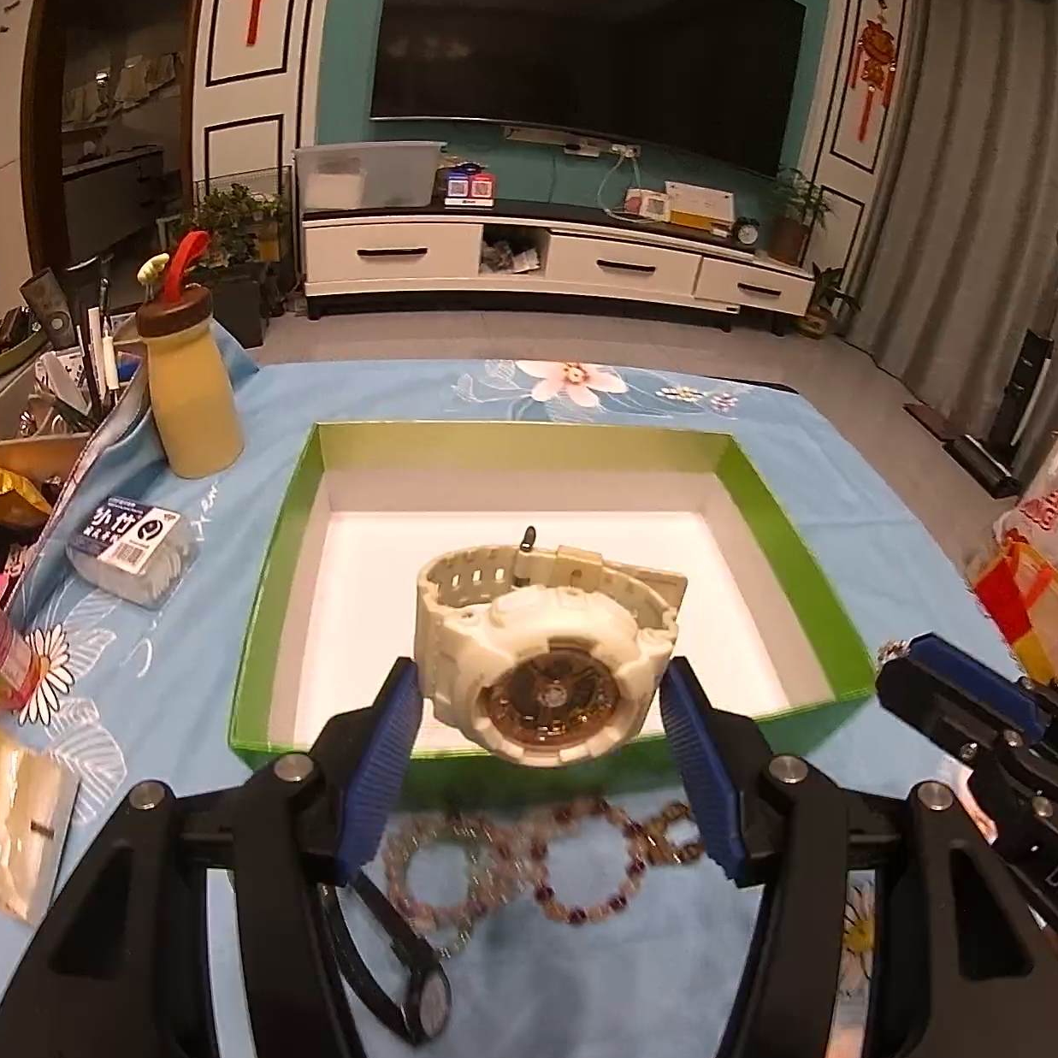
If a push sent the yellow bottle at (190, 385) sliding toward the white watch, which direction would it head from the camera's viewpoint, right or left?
Right.
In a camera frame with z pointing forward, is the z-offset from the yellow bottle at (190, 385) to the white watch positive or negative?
Negative.
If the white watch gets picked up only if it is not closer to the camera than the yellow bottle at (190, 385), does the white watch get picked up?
No.
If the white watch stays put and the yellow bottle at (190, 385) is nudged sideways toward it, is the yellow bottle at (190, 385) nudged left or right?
Right.
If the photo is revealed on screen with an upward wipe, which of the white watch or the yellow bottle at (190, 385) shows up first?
The white watch.
